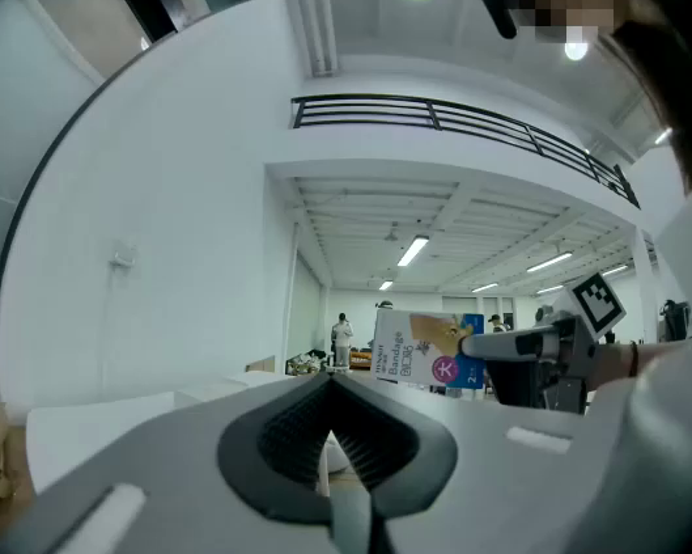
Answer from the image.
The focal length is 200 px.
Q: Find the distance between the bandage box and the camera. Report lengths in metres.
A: 0.20
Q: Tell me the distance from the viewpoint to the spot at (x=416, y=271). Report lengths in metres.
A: 5.11
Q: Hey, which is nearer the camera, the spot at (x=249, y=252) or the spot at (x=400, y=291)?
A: spot at (x=249, y=252)
